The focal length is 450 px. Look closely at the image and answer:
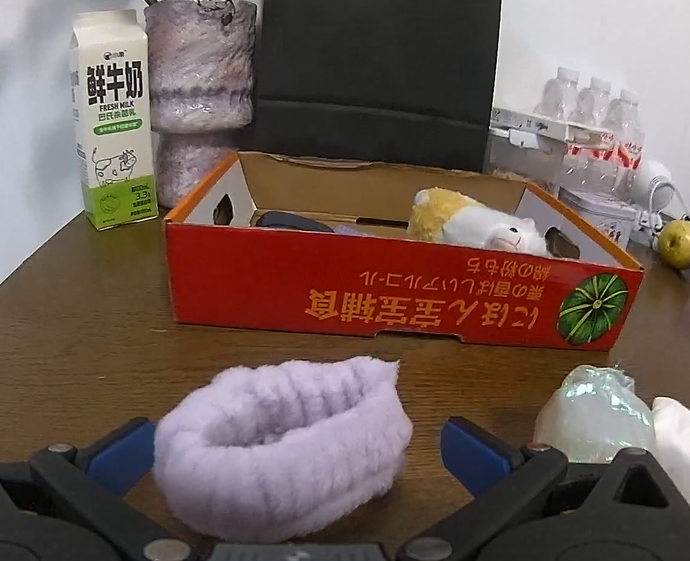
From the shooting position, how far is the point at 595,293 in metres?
0.274

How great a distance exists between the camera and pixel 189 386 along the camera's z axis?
0.747ft

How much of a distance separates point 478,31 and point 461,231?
0.248 metres

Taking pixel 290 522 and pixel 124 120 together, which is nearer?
pixel 290 522

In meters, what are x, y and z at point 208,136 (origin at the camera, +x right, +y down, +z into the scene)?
(-0.142, -0.156, 0.443)

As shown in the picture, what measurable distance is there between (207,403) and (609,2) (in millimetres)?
741

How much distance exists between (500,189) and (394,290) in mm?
270

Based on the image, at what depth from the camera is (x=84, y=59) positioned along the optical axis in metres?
0.333

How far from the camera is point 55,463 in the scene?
75mm

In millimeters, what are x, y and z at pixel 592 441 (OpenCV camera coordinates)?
(103, 63, 154)

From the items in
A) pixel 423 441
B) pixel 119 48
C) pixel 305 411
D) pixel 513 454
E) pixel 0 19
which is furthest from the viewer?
pixel 0 19

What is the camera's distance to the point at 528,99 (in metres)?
0.563

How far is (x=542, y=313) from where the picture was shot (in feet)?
0.920

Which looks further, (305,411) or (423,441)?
(423,441)

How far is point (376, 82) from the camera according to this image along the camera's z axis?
0.438m

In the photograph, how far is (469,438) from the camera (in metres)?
0.120

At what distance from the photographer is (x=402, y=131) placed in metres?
0.459

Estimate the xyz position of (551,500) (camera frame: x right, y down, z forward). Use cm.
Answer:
(4.7, 4.7, 8.2)

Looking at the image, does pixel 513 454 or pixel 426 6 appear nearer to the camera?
pixel 513 454

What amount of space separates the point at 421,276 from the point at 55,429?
0.728 feet

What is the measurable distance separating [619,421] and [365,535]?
0.384ft

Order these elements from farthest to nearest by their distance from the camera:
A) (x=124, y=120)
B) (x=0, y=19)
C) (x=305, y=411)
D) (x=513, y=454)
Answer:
(x=0, y=19)
(x=124, y=120)
(x=305, y=411)
(x=513, y=454)

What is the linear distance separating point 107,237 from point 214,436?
0.341m
